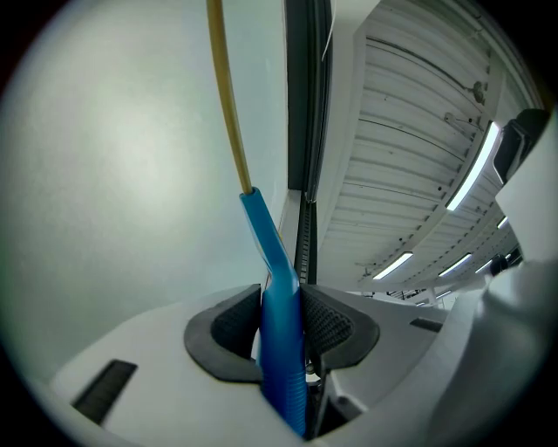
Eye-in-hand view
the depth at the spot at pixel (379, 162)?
124.8 cm.

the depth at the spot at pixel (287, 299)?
8.9 cm.

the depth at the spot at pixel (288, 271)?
9.6 cm.

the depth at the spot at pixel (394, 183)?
138.2 cm.

